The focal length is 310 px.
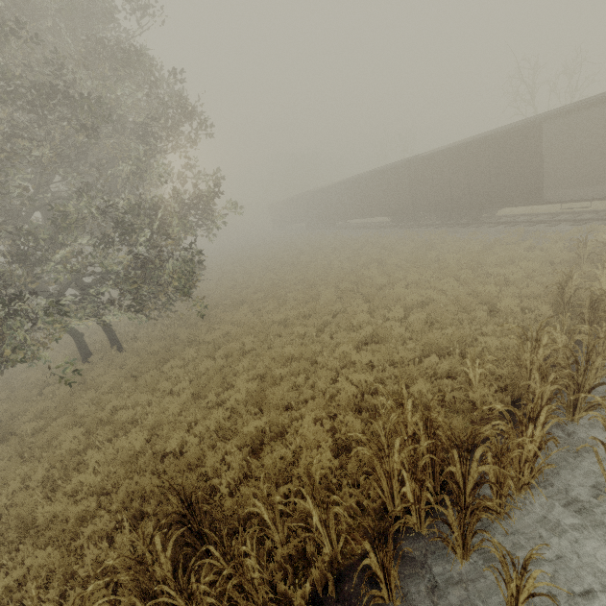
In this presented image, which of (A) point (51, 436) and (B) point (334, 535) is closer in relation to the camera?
(B) point (334, 535)

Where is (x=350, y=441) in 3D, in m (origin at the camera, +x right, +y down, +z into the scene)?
(0.94, 2.77, 6.16)

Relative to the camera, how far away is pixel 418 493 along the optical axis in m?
4.15

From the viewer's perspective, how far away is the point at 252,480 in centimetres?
543

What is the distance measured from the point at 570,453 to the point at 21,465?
12.1m

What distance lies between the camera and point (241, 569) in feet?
12.4

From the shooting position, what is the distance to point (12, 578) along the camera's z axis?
4.90 metres

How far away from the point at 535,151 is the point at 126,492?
19204mm

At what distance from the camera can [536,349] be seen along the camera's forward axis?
568 cm

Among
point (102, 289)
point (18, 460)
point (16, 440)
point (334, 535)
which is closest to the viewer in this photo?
point (334, 535)

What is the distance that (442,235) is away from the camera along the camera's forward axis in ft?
63.4

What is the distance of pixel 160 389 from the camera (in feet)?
31.6

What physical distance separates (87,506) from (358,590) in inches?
216

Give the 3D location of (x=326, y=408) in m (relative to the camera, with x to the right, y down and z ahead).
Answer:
(0.52, 2.38, 6.92)

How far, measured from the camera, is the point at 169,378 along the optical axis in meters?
10.9

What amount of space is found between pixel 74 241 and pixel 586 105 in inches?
769

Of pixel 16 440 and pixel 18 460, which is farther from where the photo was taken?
pixel 16 440

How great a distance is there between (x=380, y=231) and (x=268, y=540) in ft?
81.9

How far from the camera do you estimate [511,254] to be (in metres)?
12.7

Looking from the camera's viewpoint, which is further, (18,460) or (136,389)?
(136,389)

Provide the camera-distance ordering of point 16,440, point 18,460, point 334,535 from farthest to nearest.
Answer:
point 16,440 > point 18,460 > point 334,535

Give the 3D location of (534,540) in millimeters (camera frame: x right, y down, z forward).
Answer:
(3120, 3199, 4146)

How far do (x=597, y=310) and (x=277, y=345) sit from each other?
28.2 feet
